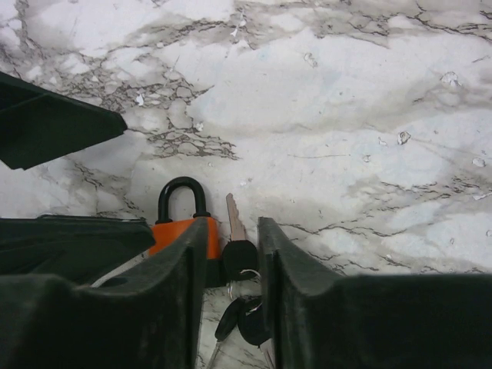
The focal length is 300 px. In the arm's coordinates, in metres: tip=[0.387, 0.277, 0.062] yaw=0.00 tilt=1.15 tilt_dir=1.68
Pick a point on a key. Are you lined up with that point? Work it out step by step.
Key: pixel (240, 254)
Where the gripper would land if lowered vertically: (251, 231)
Gap right in the image ~ -0.005 m
Gap up in the image ~ -0.014 m
Image right, in the arm's axes = (cos(yaw), sin(yaw)) = (cos(0.00), sin(0.00)) = (1.000, 0.000)
Image up, in the arm's axes = (-sin(yaw), cos(yaw)) = (0.000, 1.000)
Move = gap right * image right + gap up * image up = -0.005 * (1.000, 0.000) + (-0.014) * (0.000, 1.000) = (-0.005, -0.014) m
Goal = tip + move = (0.387, 0.277) + (-0.005, -0.014) = (0.382, 0.263) m
Length of the move = sqrt((-0.005)**2 + (-0.014)**2) = 0.015 m
Lined up (within 0.02 m)? 0.015 < 0.02, so yes
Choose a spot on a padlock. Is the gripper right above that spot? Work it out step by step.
Padlock: pixel (166, 230)
Where the gripper would land if lowered vertically: (251, 231)
Gap right in the image ~ -0.049 m
Gap up in the image ~ 0.001 m
Image right, in the arm's axes = (cos(yaw), sin(yaw)) = (cos(0.00), sin(0.00)) = (1.000, 0.000)
Image up, in the arm's axes = (-sin(yaw), cos(yaw)) = (0.000, 1.000)
Move = gap right * image right + gap up * image up = -0.049 * (1.000, 0.000) + 0.001 * (0.000, 1.000) = (-0.049, 0.001) m
Goal = tip + move = (0.387, 0.277) + (-0.049, 0.001) = (0.338, 0.278) m
Length of the move = sqrt((-0.049)**2 + 0.001**2) = 0.049 m
Lined up (within 0.02 m)? 0.049 >= 0.02, so no
